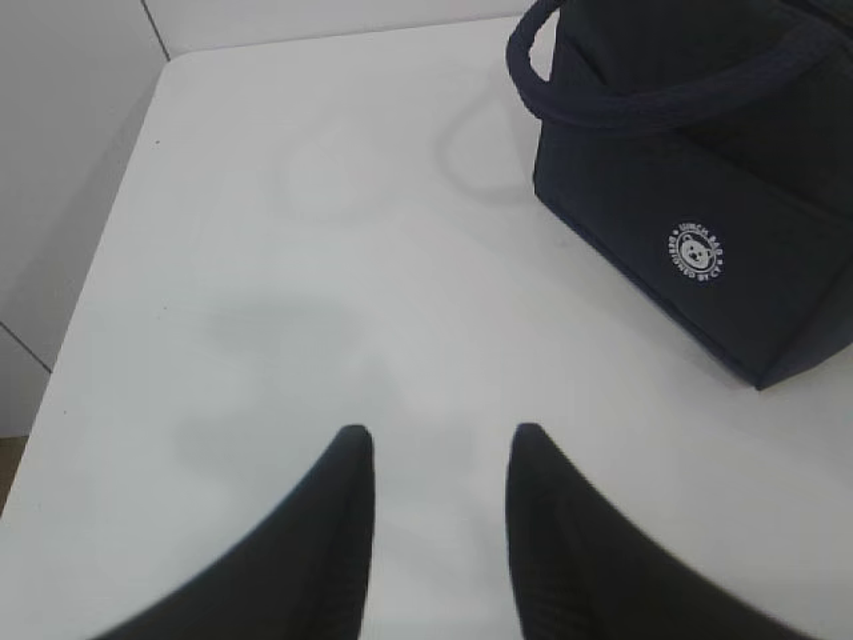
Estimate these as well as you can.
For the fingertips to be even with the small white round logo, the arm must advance ten inches.
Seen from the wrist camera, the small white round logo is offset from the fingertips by six inches right.
